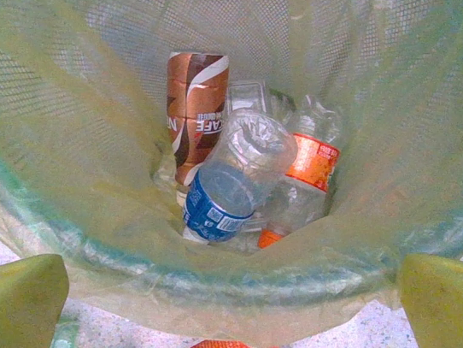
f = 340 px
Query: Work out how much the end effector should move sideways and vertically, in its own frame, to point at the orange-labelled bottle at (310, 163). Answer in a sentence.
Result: Aligning the claw with the orange-labelled bottle at (310, 163) in the gripper's frame takes 7.8 cm right and 8.3 cm down.
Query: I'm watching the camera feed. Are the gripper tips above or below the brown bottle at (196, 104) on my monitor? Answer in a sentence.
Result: The gripper tips appear below the brown bottle at (196, 104) in the 2D image.
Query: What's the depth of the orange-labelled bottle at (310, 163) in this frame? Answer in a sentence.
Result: The distance between the camera and the orange-labelled bottle at (310, 163) comes out to 31.6 cm.
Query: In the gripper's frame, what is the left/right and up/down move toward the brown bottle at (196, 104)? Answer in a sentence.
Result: To line the gripper up with the brown bottle at (196, 104) in its own frame, it should move 3.0 cm left and 3.4 cm down.
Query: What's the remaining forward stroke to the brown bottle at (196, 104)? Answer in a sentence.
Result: In the pointing direction, the distance still to close between the jaws and the brown bottle at (196, 104) is 23.5 cm.
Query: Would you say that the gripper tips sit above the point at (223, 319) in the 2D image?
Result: Yes.
